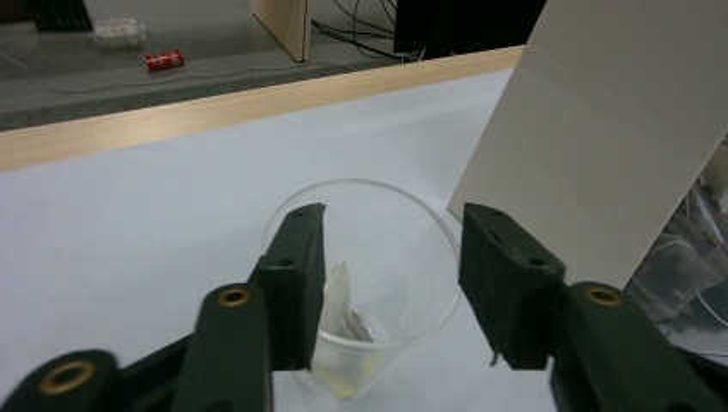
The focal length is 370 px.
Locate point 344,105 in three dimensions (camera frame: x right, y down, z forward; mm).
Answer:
(-19, -95, 350)

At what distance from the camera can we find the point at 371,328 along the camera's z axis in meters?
0.196

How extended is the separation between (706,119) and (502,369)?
153mm

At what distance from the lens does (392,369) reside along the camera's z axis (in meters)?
0.200

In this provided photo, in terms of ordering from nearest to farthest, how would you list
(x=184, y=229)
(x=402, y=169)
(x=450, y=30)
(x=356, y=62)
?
(x=184, y=229) < (x=402, y=169) < (x=450, y=30) < (x=356, y=62)

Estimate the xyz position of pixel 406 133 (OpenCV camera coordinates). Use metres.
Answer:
(0.038, -0.067, 0.340)

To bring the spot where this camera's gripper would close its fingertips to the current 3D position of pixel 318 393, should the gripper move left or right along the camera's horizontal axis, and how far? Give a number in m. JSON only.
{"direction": "left", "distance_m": 0.032}

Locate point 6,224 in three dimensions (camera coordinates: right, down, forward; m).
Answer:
(-0.209, 0.010, 0.216)

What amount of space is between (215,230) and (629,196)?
22.9cm

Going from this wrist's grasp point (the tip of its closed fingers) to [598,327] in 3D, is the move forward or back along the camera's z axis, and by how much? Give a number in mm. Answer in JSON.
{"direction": "back", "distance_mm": 53}

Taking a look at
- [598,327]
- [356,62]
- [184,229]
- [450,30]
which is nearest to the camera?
[598,327]

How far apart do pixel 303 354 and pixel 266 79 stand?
1617mm

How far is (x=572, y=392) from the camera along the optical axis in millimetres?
66

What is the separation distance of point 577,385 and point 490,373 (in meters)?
0.159

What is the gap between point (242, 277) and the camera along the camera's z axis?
0.717ft

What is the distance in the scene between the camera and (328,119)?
33.2cm

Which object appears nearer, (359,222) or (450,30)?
(359,222)

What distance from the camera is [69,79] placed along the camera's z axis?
1.342 meters

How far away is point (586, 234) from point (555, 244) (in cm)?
2.1

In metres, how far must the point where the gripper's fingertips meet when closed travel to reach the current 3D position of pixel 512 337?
0.047

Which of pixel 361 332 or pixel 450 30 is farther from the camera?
pixel 450 30

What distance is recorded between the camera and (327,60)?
5.608ft

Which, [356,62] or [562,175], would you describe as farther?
[356,62]

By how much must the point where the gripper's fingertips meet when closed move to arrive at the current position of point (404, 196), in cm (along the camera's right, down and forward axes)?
(0.7, -1.1, 3.7)

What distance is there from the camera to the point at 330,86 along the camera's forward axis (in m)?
0.402

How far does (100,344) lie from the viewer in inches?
7.21

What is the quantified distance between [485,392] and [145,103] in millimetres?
1479
